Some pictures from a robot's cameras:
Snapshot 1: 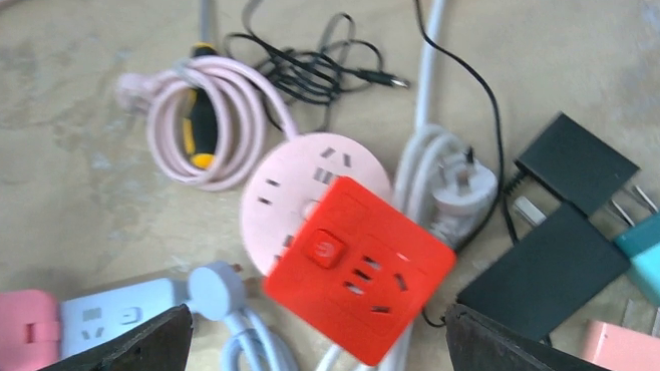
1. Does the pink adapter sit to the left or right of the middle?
Left.
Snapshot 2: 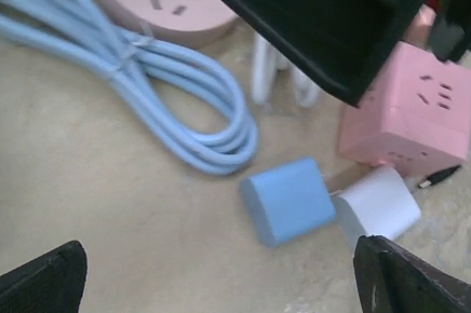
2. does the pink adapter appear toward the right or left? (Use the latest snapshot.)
Right.
